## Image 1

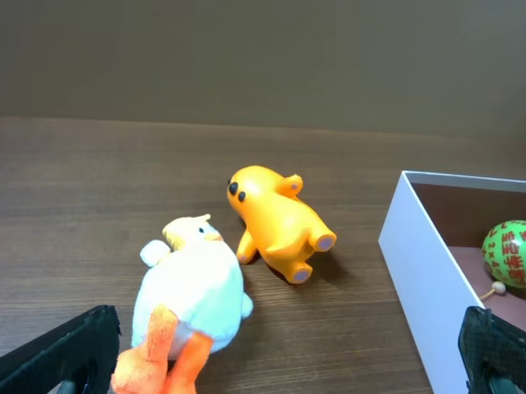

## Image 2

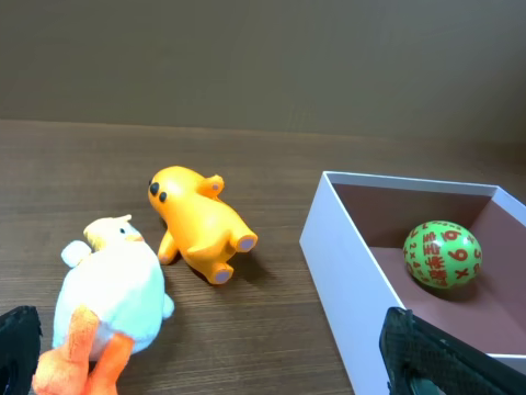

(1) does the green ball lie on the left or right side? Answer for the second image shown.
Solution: Right.
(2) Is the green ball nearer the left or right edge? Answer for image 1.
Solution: Right.
